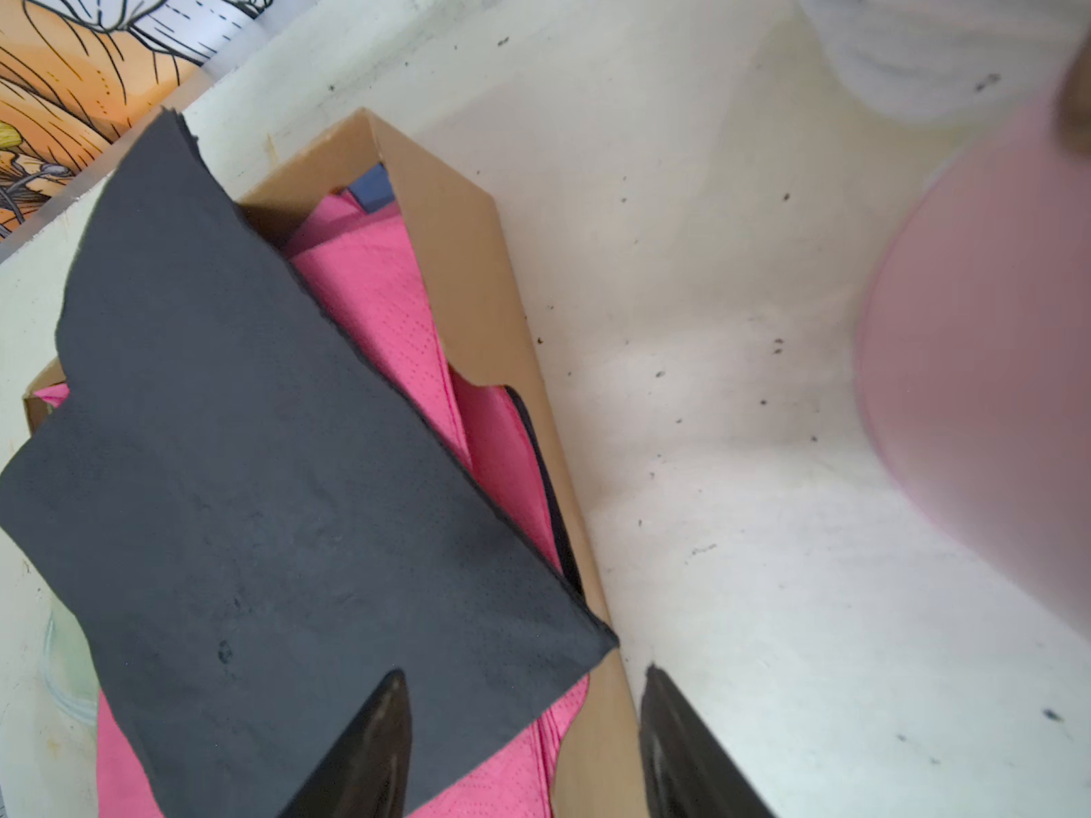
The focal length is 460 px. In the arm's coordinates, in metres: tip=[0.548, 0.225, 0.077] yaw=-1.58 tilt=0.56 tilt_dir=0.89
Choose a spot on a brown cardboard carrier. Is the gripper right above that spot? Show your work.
Brown cardboard carrier: pixel (607, 737)
Going straight down, the gripper lands at: (559, 645)
Gap right in the image ≈ 0.004 m
Gap up in the image ≈ -0.042 m
Image right, in the arm's axes = (cos(yaw), sin(yaw)) = (cos(-1.58), sin(-1.58)) = (-0.009, -1.000)
Image up, in the arm's axes = (-sin(yaw), cos(yaw)) = (1.000, -0.009)
Move = gap right × image right + gap up × image up = 0.004 × (-0.009, -1.000) + (-0.042) × (1.000, -0.009) = (-0.042, -0.004) m
New position = tip + move = (0.548, 0.225) + (-0.042, -0.004) = (0.506, 0.221) m
Length of the move = √((-0.042)² + (-0.004)²) = 0.042 m
Lined up (within 0.02 m)? 0.042 ≥ 0.02, so no
